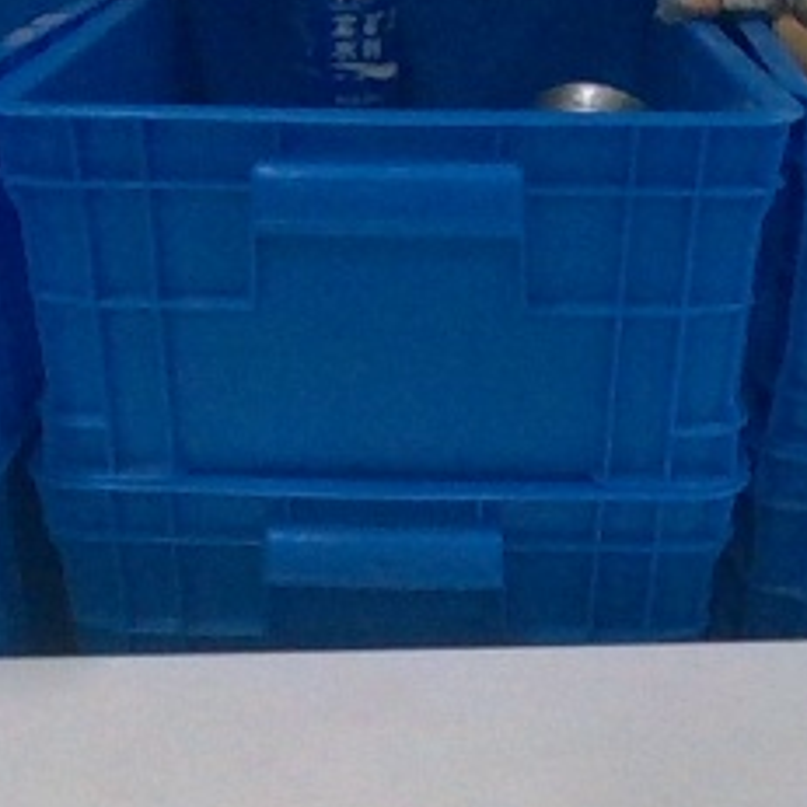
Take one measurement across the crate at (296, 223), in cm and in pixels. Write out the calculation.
Physical size ≈ 28.9 cm
Endpoints: (26, 223), (759, 223)
Apparent size = 759 − 26 = 733 px
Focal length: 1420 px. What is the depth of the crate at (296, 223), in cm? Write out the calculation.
Depth = focal length × physical size ÷ apparent size = 1420 × 28.9 ÷ 733 = 56.0 cm
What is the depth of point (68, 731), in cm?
54.4
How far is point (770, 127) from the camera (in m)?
0.538
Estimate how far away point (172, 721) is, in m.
0.549
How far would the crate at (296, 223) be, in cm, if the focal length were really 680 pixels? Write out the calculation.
Depth = focal length × physical size ÷ apparent size = 680 × 28.9 ÷ 733 = 26.8 cm
